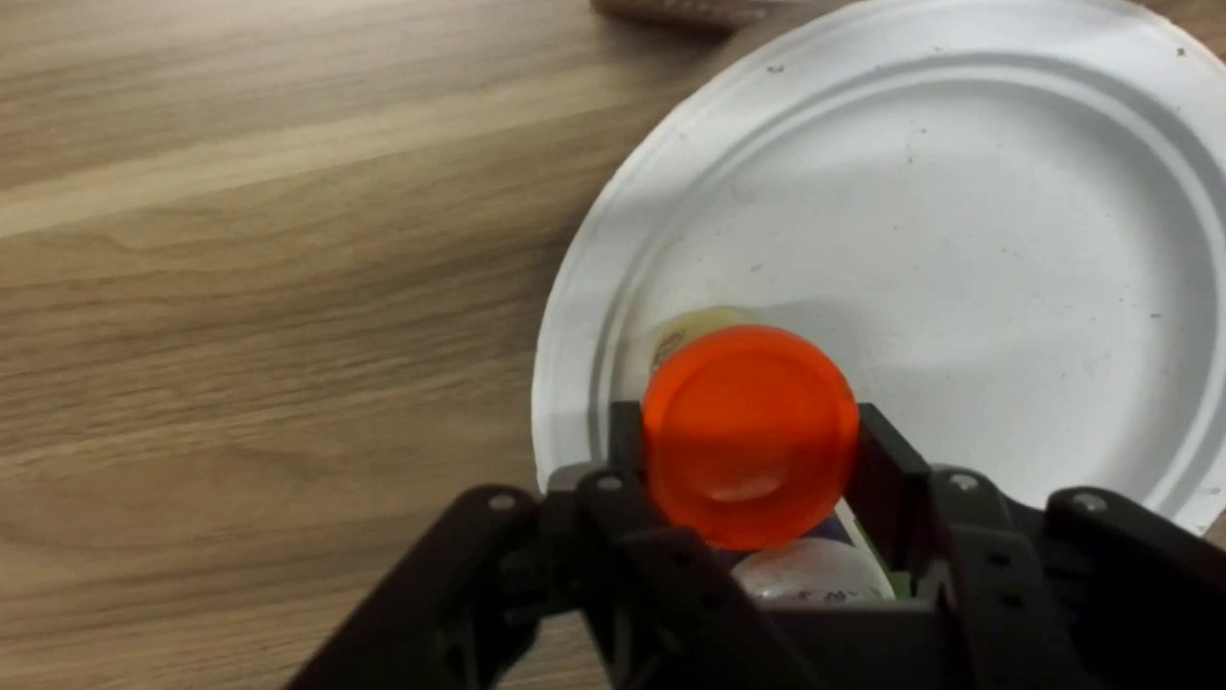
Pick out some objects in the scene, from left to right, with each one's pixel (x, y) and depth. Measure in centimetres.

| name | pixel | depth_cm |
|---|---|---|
| brown object | [276, 276] | 20.2 |
| white paper plate | [1001, 220] | 19.9 |

